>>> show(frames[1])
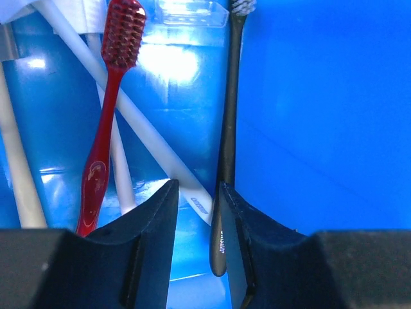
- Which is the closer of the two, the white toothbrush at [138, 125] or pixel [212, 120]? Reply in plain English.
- The white toothbrush at [138, 125], I think.
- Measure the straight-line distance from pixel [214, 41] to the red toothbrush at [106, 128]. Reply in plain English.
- Just about 2.8 inches.
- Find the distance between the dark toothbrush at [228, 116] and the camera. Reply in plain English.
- The depth is 5.8 inches.
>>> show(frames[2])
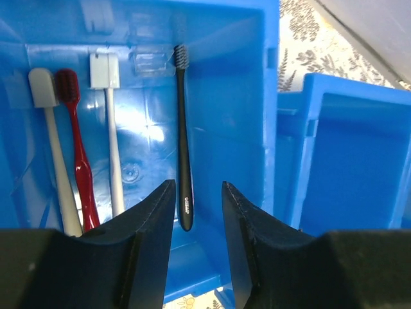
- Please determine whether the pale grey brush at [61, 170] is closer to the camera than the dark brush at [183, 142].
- yes
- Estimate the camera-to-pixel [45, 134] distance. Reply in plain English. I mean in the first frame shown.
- Close to 4.9 inches.
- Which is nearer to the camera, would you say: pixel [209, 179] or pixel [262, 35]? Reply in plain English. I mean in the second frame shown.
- Closer: pixel [262, 35]
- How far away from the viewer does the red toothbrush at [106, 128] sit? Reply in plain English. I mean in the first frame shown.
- That's 4.9 inches.
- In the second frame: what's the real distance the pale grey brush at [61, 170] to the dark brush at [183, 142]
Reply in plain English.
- Best guess: 4.2 inches.
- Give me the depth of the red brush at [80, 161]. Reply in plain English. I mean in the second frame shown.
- About 8.1 inches from the camera.
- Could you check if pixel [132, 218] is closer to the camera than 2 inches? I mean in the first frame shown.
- no
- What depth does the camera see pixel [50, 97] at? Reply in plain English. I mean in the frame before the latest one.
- About 4.7 inches from the camera.
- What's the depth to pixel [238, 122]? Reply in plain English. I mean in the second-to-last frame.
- I'd estimate 5.9 inches.
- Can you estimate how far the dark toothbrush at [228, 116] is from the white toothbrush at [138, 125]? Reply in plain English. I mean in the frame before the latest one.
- Approximately 2.1 inches.
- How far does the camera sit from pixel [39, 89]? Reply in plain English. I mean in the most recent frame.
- Its depth is about 6.8 inches.
